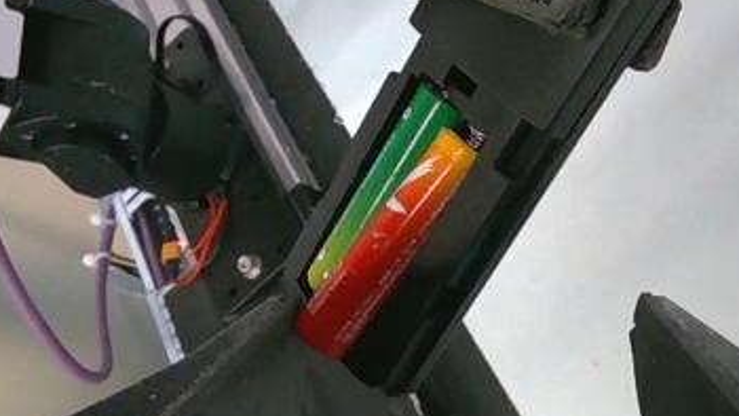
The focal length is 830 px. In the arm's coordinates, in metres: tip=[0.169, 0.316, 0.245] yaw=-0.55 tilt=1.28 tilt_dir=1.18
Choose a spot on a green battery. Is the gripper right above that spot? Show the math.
Green battery: pixel (427, 115)
Going straight down, the gripper lands at: (469, 309)
Error right in the picture: about 0.005 m (as if seen from straight overhead; perspective puts the point's pixel left of the landing spot)
Error up in the picture: about 0.029 m
Picture right, in the arm's axes = (cos(yaw), sin(yaw)) = (cos(-0.55), sin(-0.55)) = (0.853, -0.523)
Picture up, in the arm's axes = (-sin(yaw), cos(yaw)) = (0.523, 0.853)
Move = error right * picture right + error up * picture up = 0.005 * (0.853, -0.523) + 0.029 * (0.523, 0.853) = (0.019, 0.022) m
Target = tip + move = (0.169, 0.316) + (0.019, 0.022) = (0.188, 0.338) m
Distance to move = sqrt(0.019^2 + 0.022^2) = 0.029 m
Lined up (within 0.02 m)? 0.029 >= 0.02, so no
